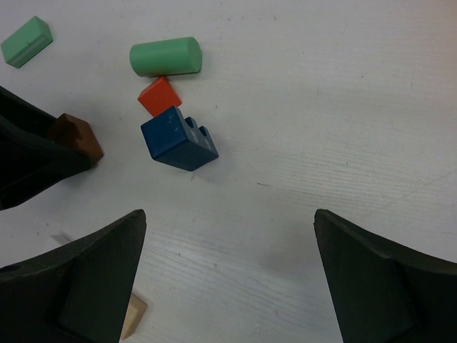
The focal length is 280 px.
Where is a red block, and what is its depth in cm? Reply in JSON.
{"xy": [159, 96], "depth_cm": 24.8}
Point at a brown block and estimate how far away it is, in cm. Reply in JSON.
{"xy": [72, 132], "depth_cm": 26.1}
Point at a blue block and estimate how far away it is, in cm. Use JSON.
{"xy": [180, 144], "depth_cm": 18.7}
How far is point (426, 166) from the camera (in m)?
0.192
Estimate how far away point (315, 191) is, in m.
0.211
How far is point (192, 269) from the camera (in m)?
0.232
